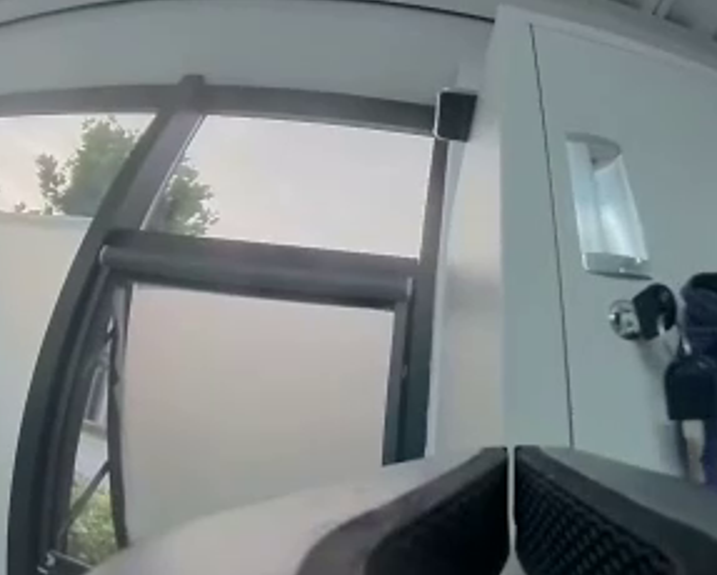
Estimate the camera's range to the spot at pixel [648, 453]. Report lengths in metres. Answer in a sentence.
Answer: The range from the camera to the spot at pixel [648, 453] is 0.125 metres.
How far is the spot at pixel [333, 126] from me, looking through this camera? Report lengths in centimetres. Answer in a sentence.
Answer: The spot at pixel [333, 126] is at a depth of 131.5 centimetres.
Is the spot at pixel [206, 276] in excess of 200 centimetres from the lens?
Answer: no
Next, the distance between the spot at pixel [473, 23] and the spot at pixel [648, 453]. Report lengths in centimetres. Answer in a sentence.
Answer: Taking depth into account, the spot at pixel [473, 23] and the spot at pixel [648, 453] are 127.6 centimetres apart.
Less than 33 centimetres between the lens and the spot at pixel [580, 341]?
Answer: yes
